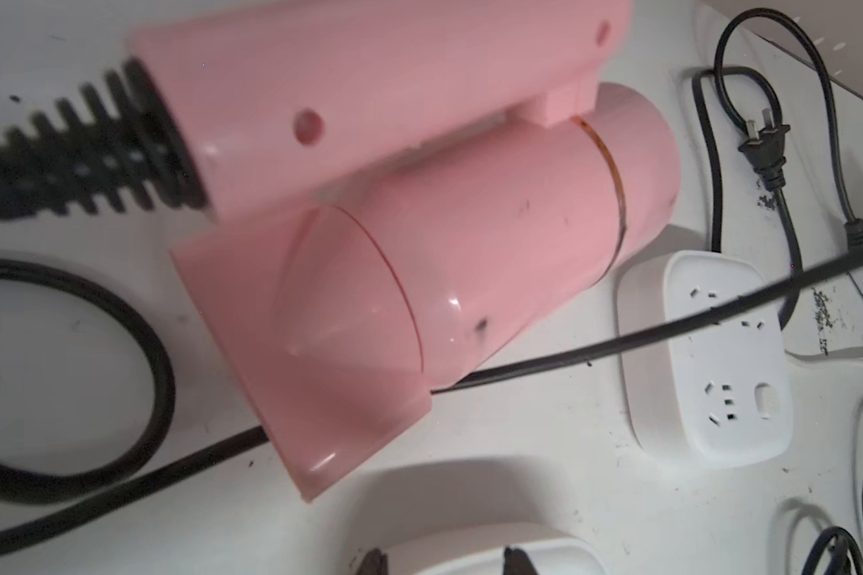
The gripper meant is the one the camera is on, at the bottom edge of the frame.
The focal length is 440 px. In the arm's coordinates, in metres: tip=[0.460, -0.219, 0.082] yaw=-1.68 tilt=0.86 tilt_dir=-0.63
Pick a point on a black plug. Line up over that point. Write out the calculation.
Black plug: at (764, 145)
Spot straight below the gripper: (350, 524)
Error right in the image ≈ 0.271 m
Error up in the image ≈ 0.209 m
Image right, in the arm's axes = (cos(yaw), sin(yaw)) = (cos(-1.68), sin(-1.68)) = (-0.109, -0.994)
Image up, in the arm's axes = (-sin(yaw), cos(yaw)) = (0.994, -0.109)
Move = error right * image right + error up * image up = 0.271 * (-0.109, -0.994) + 0.209 * (0.994, -0.109) = (0.178, -0.292) m
New position = tip + move = (0.460, -0.219) + (0.178, -0.292) = (0.638, -0.511) m
Length of the move = sqrt(0.178^2 + (-0.292)^2) = 0.342 m
Lined up already (within 0.02 m)? 0.342 >= 0.02, so no
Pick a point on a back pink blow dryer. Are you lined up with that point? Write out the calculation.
Back pink blow dryer: at (360, 296)
Spot straight below the gripper: (350, 524)
Error right in the image ≈ -0.019 m (measured parallel to the ground, though from here the point appears right of the landing spot)
Error up in the image ≈ 0.056 m
Image right, in the arm's axes = (cos(yaw), sin(yaw)) = (cos(-1.68), sin(-1.68)) = (-0.109, -0.994)
Image up, in the arm's axes = (-sin(yaw), cos(yaw)) = (0.994, -0.109)
Move = error right * image right + error up * image up = -0.019 * (-0.109, -0.994) + 0.056 * (0.994, -0.109) = (0.058, 0.013) m
New position = tip + move = (0.460, -0.219) + (0.058, 0.013) = (0.518, -0.206) m
Length of the move = sqrt(0.058^2 + 0.013^2) = 0.059 m
Lined up (within 0.02 m)? 0.059 >= 0.02, so no
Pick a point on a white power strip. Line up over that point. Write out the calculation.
White power strip: at (707, 384)
Spot straight below the gripper: (350, 524)
Error right in the image ≈ 0.154 m
Error up in the image ≈ 0.049 m
Image right, in the arm's axes = (cos(yaw), sin(yaw)) = (cos(-1.68), sin(-1.68)) = (-0.109, -0.994)
Image up, in the arm's axes = (-sin(yaw), cos(yaw)) = (0.994, -0.109)
Move = error right * image right + error up * image up = 0.154 * (-0.109, -0.994) + 0.049 * (0.994, -0.109) = (0.032, -0.158) m
New position = tip + move = (0.460, -0.219) + (0.032, -0.158) = (0.492, -0.377) m
Length of the move = sqrt(0.032^2 + (-0.158)^2) = 0.161 m
Lined up already (within 0.02 m)? 0.161 >= 0.02, so no
